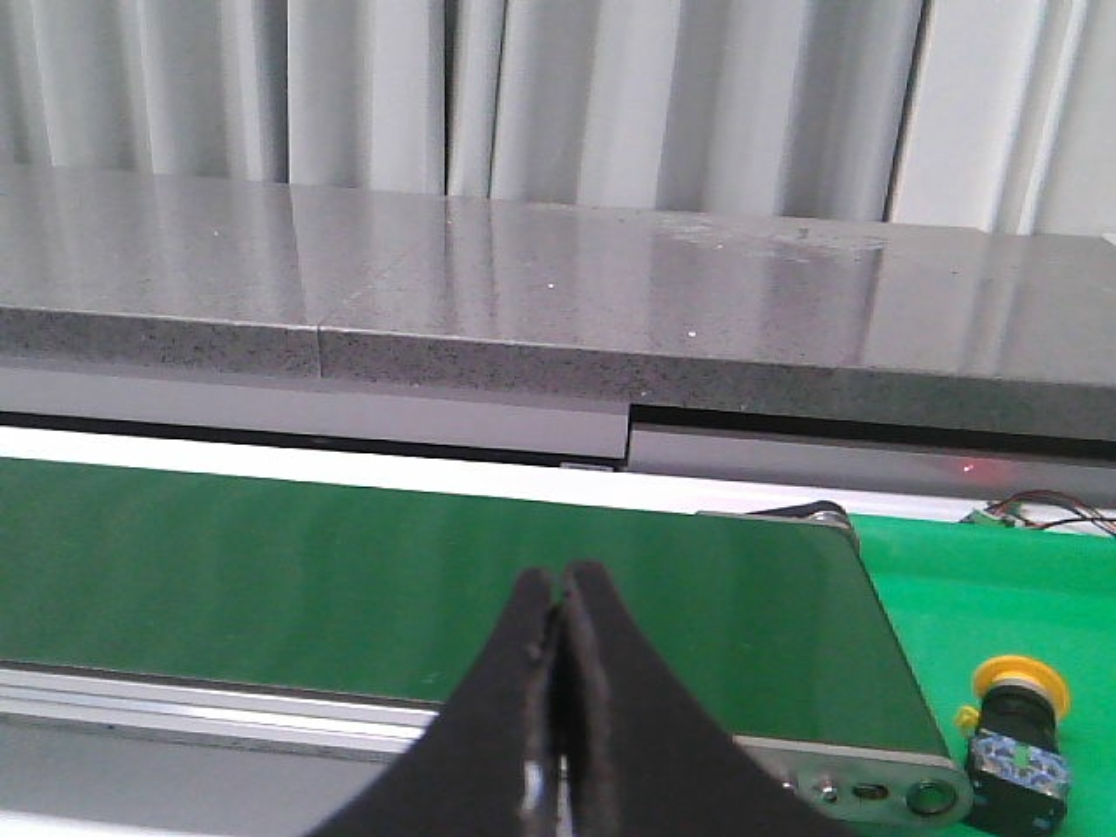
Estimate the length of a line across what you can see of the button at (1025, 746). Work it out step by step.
True size: about 3.9 cm
Edges: (968, 746), (1059, 746)
Size in the image = 1059 - 968 = 91 px
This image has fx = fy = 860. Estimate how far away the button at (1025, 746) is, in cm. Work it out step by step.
Distance from the camera = focal length * true size / size in the image = 860 * 3.9 / 91 = 36.9 cm
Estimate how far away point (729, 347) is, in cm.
60.4
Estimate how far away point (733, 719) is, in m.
0.299
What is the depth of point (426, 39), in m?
1.102
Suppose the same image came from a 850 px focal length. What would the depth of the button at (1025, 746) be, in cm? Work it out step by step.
Distance from the camera = focal length * true size / size in the image = 850 * 3.9 / 91 = 36.4 cm
